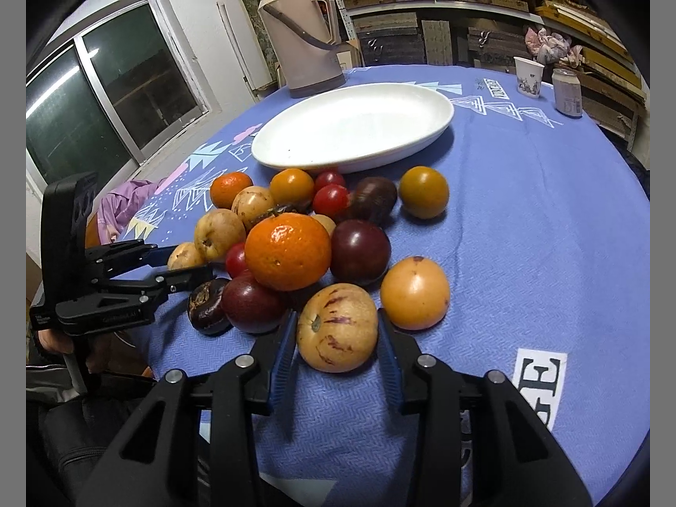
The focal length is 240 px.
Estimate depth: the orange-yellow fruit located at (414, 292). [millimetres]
110 mm

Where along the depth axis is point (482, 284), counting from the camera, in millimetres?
125 mm

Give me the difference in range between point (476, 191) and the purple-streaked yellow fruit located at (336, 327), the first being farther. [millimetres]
72 mm

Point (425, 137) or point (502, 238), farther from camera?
point (425, 137)

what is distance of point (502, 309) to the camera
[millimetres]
112 mm

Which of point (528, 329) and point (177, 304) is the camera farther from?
point (177, 304)

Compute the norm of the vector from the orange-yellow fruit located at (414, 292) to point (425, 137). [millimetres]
143 mm

